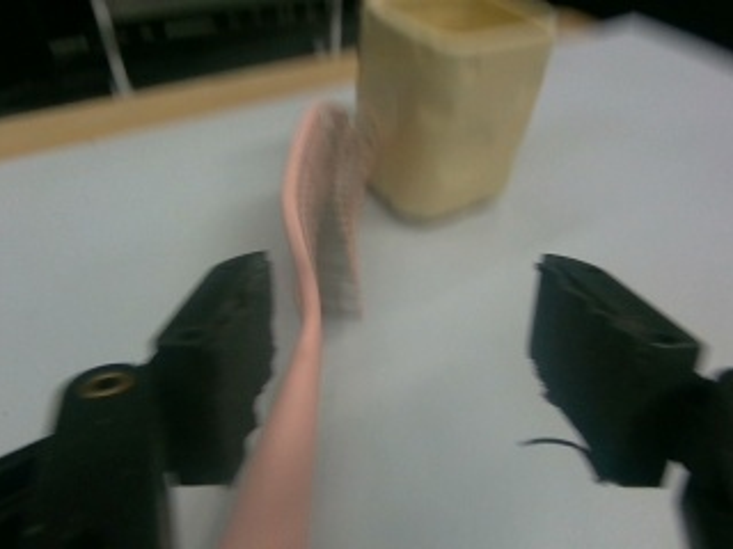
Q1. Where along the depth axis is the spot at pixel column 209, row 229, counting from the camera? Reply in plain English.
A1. The distance between the lens and the spot at pixel column 209, row 229 is 28.9 cm.

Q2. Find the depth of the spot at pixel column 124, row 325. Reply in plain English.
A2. The depth of the spot at pixel column 124, row 325 is 23.7 cm.

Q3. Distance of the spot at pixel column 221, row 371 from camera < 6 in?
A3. Yes

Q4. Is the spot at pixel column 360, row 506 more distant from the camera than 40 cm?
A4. No

